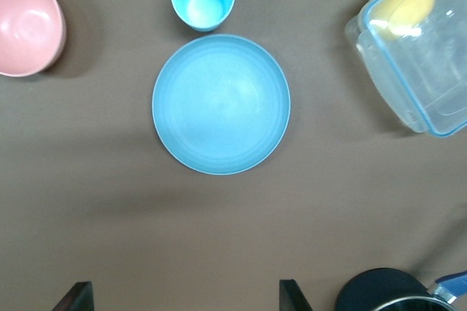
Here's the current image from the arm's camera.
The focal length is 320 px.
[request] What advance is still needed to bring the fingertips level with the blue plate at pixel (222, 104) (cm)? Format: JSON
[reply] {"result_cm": 32.6}
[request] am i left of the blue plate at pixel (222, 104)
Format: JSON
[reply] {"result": true}
